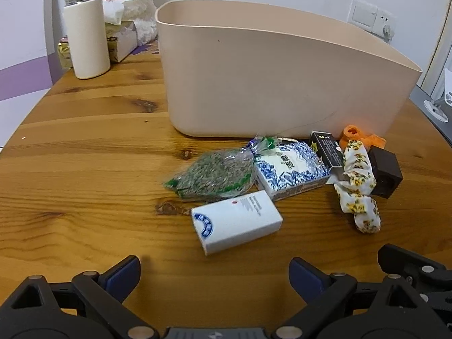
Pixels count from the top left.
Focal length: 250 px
If the robot picked up the white box near (234,221), which way would it have to carry it in the image to reach the white flask, down or up?
A: up
B: down
A
Which direction, right or left, would a robot push the white flask to get it to the white box near (234,221)?
A: right
B: left
A
Toward the white flask in the image: is the beige bin near (246,69) moved up or down?
A: down
B: up
B
If the robot picked up the white flask, which horizontal direction would it need to carry it to reach the beige bin near (246,69)?
A: left
B: right
B
For grasp planning: is the width of the white box near (234,221) more than 8 cm?
A: No
B: Yes
A
